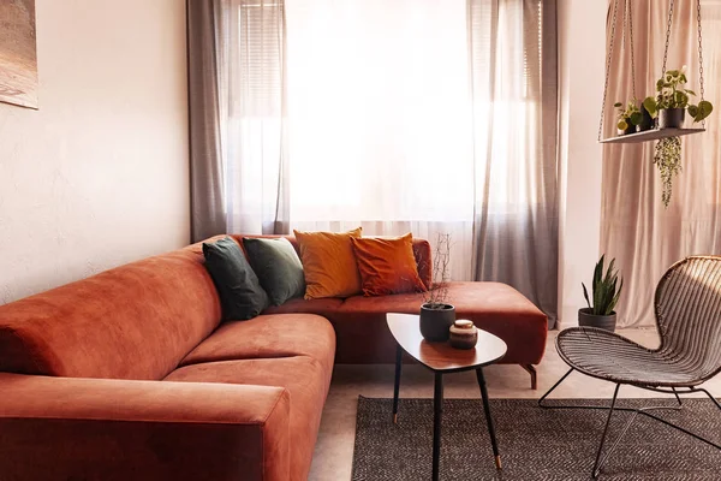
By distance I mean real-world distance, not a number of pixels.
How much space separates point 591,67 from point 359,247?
2.09 m

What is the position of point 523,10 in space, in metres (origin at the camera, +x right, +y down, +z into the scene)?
(1.17, -1.66, 3.78)

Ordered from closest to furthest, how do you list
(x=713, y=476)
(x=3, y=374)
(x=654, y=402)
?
(x=3, y=374) < (x=713, y=476) < (x=654, y=402)

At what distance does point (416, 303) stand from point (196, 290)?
3.98 ft

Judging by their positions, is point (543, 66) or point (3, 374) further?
point (543, 66)

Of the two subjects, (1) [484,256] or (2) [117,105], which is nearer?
(2) [117,105]

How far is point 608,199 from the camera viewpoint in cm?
402

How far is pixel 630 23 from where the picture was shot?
12.7 ft

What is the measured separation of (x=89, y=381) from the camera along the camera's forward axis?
4.40 ft

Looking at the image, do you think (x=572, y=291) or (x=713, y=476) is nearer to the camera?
(x=713, y=476)

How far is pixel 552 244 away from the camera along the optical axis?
3906mm

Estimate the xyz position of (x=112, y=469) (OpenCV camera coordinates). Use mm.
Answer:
(-553, 510, 1169)

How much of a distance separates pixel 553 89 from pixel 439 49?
2.89ft

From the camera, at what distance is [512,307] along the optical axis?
2.86 m

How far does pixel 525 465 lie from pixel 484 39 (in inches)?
116

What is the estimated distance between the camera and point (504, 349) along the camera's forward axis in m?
2.01

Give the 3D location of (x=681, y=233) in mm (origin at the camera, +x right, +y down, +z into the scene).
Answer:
(2466, -51, 4023)

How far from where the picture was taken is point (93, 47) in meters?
2.46

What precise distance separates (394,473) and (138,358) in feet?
3.37

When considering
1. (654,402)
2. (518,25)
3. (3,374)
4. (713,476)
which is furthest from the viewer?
(518,25)

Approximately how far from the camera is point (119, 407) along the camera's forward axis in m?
1.20

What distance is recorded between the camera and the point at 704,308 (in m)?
2.29

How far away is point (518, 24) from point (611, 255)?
1.88 meters
